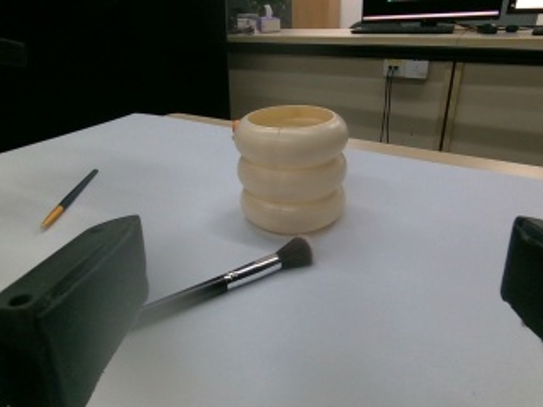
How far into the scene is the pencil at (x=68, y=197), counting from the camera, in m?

Seen from the camera, the pencil at (x=68, y=197) lies at a depth of 0.422 meters.

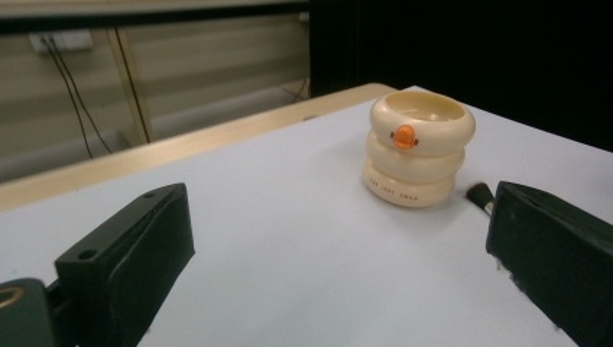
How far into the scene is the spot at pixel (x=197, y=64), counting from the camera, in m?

Seen from the camera, the spot at pixel (x=197, y=64) lies at a depth of 1.477 meters.

